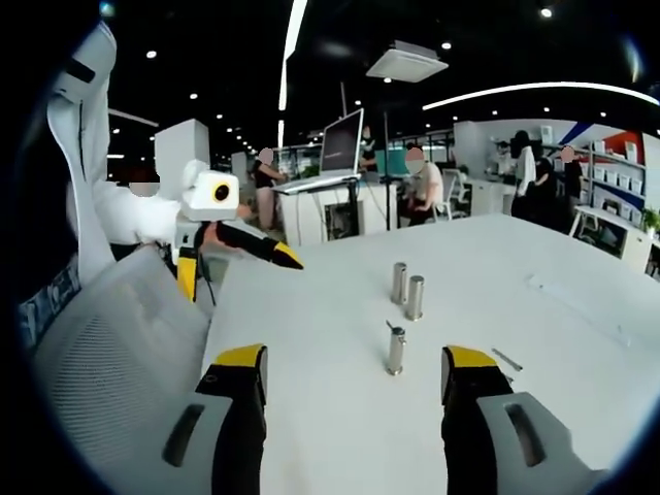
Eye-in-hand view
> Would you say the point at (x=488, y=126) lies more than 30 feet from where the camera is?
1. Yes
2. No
2
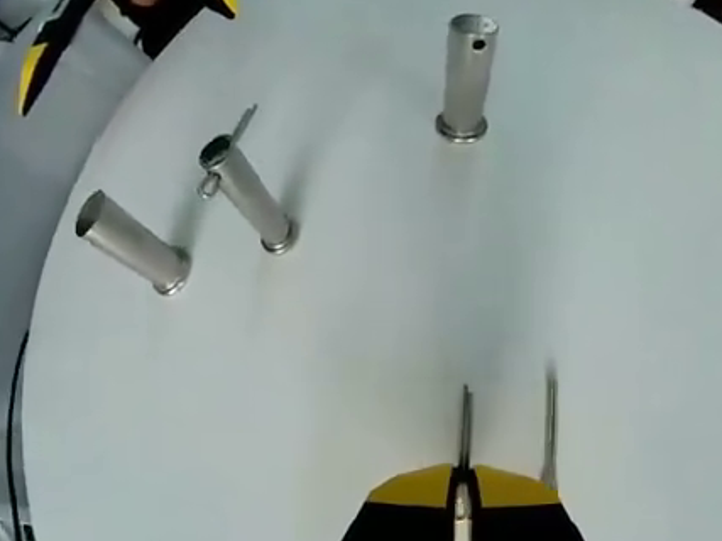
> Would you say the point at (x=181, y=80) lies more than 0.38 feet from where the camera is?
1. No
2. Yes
2
